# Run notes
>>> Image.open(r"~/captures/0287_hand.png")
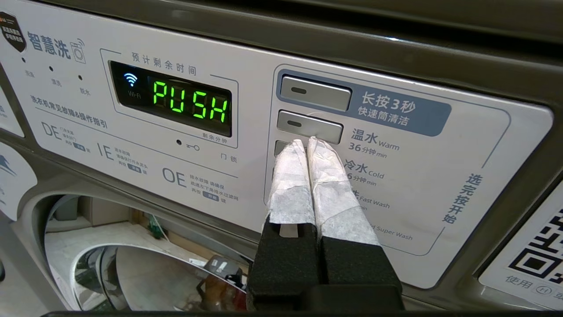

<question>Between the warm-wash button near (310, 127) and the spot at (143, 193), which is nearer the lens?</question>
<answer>The warm-wash button near (310, 127).</answer>
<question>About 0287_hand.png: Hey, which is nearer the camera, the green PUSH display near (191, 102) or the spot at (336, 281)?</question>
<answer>The spot at (336, 281).</answer>
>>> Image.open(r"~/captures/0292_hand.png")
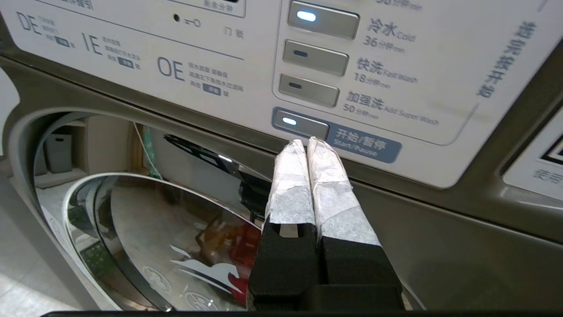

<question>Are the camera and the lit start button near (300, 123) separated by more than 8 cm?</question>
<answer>Yes.</answer>
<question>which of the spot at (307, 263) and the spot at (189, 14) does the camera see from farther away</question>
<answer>The spot at (189, 14).</answer>
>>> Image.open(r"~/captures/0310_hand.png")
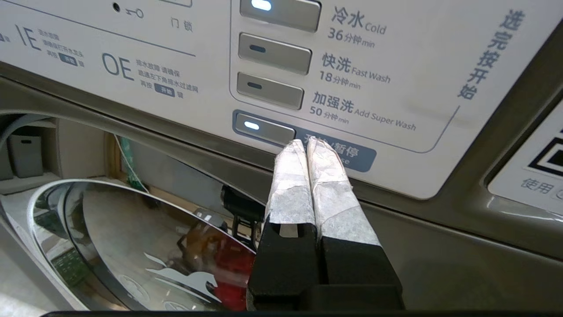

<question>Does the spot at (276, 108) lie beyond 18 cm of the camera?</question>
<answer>No.</answer>
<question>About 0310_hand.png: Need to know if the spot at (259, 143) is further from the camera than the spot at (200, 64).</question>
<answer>Yes.</answer>
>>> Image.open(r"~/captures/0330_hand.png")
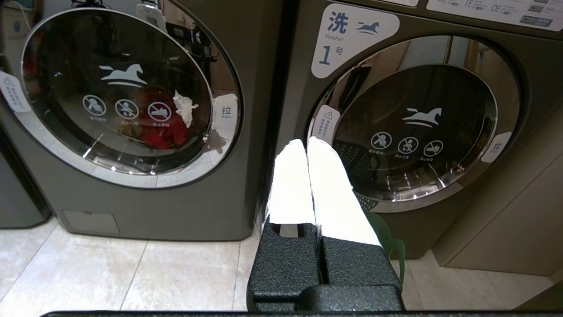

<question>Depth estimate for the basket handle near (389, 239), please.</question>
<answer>Approximately 81.0 cm.</answer>
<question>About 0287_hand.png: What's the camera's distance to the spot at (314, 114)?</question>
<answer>Approximately 12.7 cm.</answer>
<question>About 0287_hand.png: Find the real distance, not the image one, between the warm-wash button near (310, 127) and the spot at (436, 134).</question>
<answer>Approximately 5.2 cm.</answer>
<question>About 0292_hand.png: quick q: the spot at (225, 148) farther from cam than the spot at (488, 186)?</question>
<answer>Yes.</answer>
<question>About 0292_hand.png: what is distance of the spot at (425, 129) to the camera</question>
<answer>Approximately 13.2 cm.</answer>
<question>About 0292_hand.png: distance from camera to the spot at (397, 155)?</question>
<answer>Approximately 14.4 cm.</answer>
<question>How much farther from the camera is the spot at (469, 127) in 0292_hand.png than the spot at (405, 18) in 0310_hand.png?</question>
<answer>3.3 cm.</answer>
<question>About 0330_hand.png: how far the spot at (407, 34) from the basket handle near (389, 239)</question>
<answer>Approximately 54.1 cm.</answer>
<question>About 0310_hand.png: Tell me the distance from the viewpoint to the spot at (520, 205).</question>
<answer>Approximately 12.2 cm.</answer>
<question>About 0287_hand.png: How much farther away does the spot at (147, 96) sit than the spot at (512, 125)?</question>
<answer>Approximately 5.2 cm.</answer>
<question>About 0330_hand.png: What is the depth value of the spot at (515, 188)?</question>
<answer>Approximately 86.3 cm.</answer>
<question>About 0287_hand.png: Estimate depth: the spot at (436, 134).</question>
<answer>Approximately 11.4 cm.</answer>
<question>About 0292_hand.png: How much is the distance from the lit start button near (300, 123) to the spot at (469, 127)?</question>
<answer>Approximately 7.8 cm.</answer>
